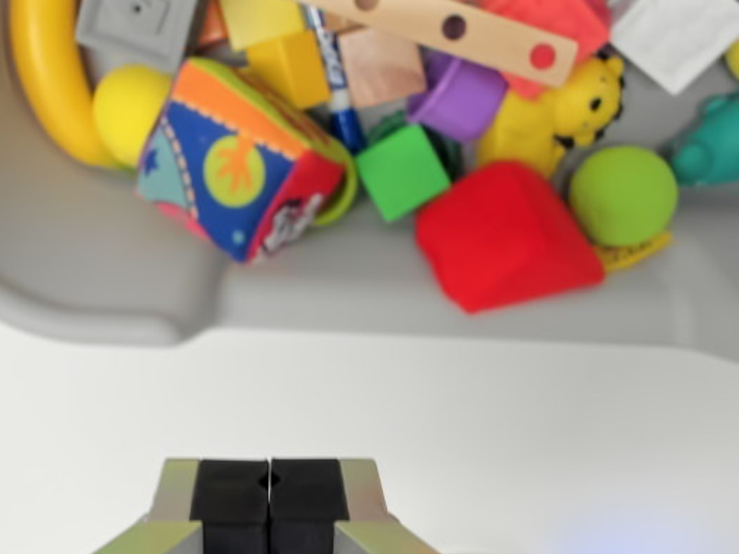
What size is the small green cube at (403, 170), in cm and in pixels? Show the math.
True size: about 4.6 cm
Edges: (369, 191), (436, 152)
Size in the image = sqrt((436 - 369)^2 + (191 - 152)^2) = 78 px
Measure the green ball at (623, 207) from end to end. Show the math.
True size: about 5.8 cm
Edges: (623, 147), (623, 245)
Size in the image = 245 - 147 = 98 px
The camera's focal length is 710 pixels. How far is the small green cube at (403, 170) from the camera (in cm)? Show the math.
Distance = focal length * true size / size in the image = 710 * 4.6 / 78 = 41.9 cm
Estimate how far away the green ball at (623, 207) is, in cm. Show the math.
Distance = focal length * true size / size in the image = 710 * 5.8 / 98 = 42.0 cm
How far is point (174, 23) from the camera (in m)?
0.371
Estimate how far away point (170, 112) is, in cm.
35.5
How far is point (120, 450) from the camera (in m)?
0.536
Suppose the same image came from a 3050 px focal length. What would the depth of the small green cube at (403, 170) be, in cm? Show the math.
Distance = focal length * true size / size in the image = 3050 * 4.6 / 78 = 179.9 cm
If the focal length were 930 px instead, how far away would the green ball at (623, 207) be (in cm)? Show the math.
Distance = focal length * true size / size in the image = 930 * 5.8 / 98 = 55.0 cm
